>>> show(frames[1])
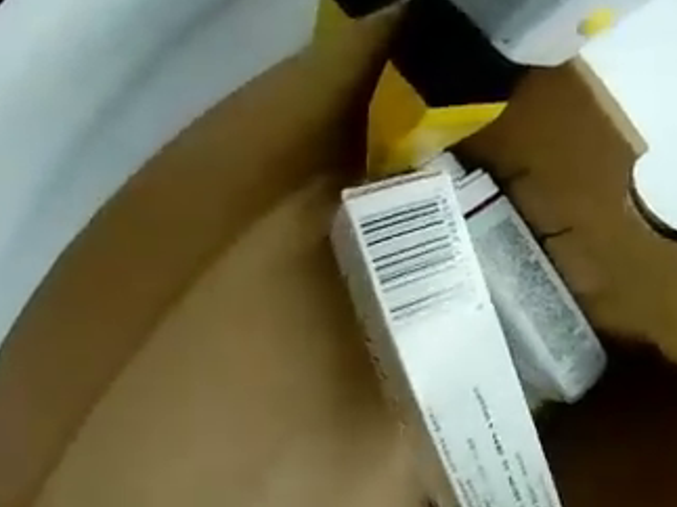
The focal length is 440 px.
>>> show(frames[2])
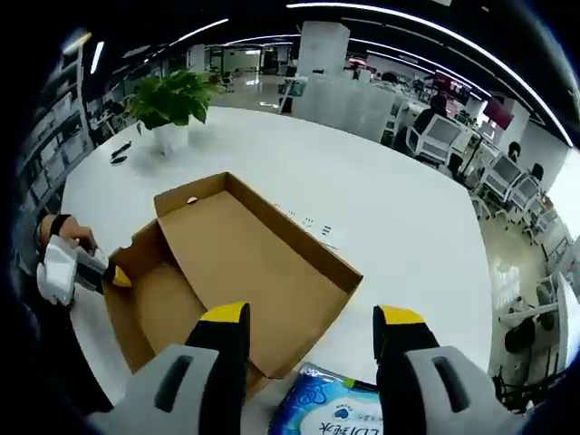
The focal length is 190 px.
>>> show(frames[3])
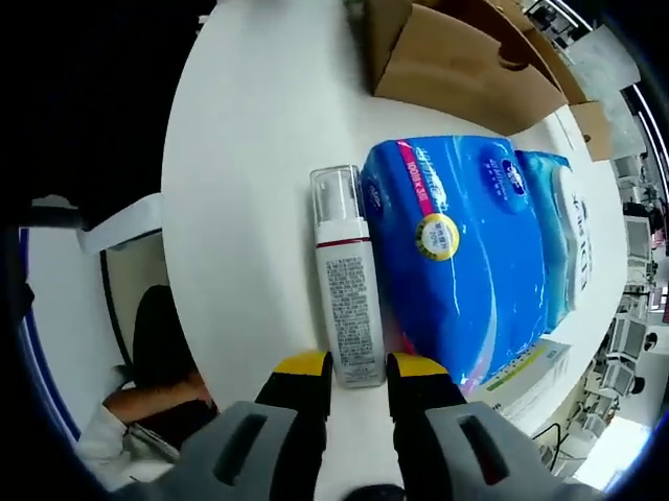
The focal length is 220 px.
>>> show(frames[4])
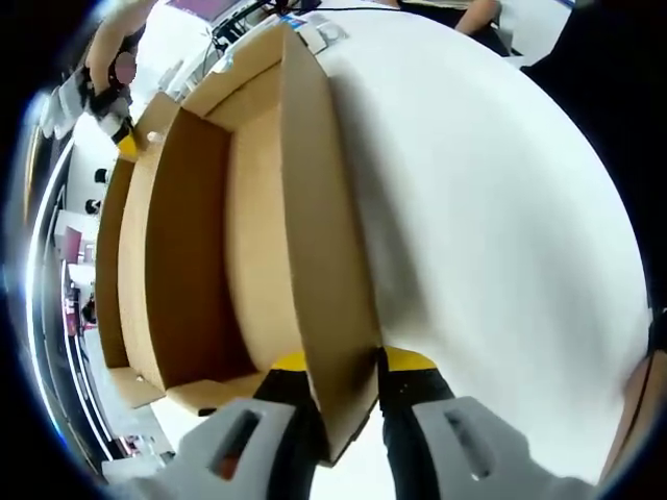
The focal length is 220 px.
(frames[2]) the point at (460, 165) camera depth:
223.0 centimeters
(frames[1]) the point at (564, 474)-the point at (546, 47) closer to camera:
The point at (546, 47)
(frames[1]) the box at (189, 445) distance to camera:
14.7 centimeters
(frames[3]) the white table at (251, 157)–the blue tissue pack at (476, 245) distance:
14.4 centimeters
